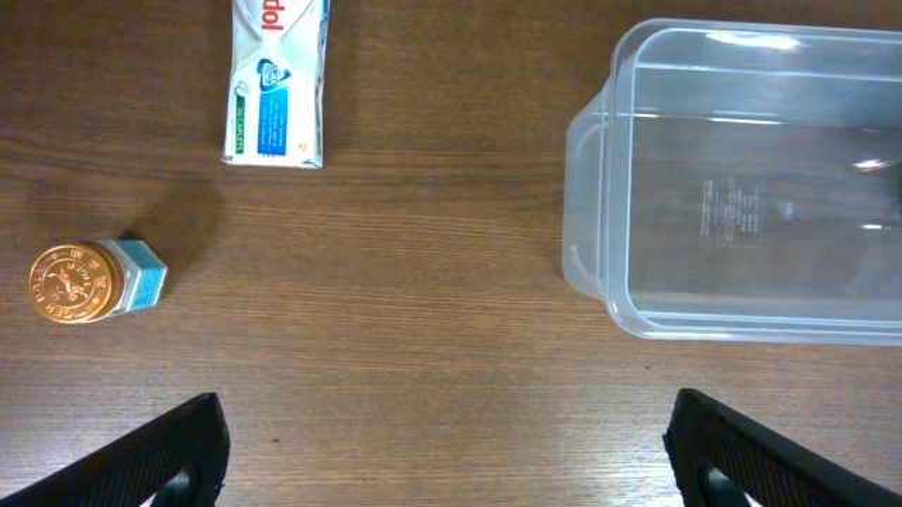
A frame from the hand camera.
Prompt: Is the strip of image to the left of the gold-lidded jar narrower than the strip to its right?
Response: yes

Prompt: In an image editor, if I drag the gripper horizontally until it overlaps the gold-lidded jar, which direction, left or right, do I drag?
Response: left

